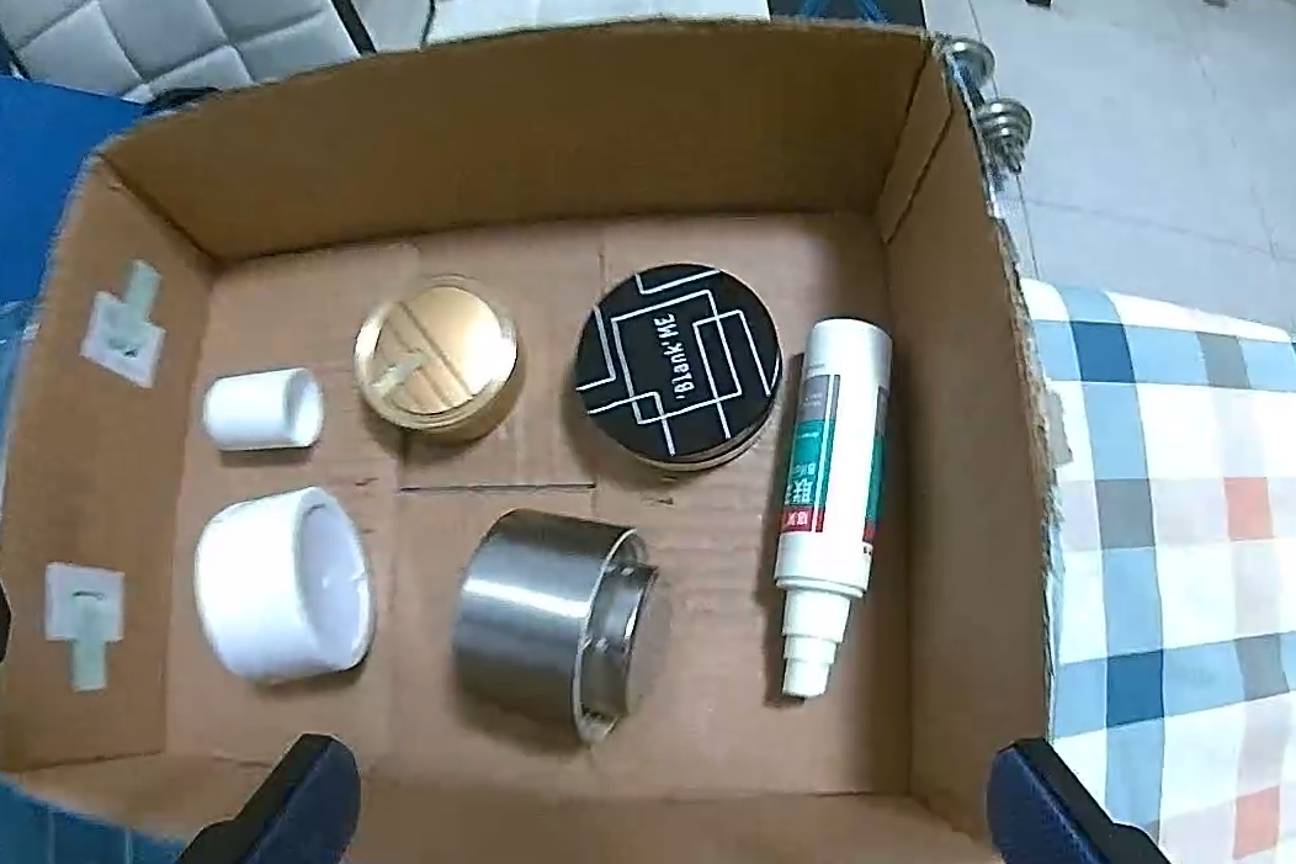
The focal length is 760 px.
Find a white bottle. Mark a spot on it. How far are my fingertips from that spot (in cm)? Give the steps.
Where the fingertips would meet: at (678, 733), depth ≈ 12.9 cm
White bottle: at (830, 508), depth ≈ 24.2 cm
Forward = object depth − fingertip depth = 24.2 − 12.9 = 11.3 cm
Right of the fingertips ≈ 5.0 cm
Down from the fingertips ≈ -4.1 cm
Straight-line distance = √(forward² + right² + down²) = √(11.3² + 5.0² + (-4.1)²) = 13.0 cm
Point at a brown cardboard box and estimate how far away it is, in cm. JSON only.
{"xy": [796, 158], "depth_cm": 26.1}
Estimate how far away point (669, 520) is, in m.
0.278
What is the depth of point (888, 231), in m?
0.277
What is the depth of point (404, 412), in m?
0.264
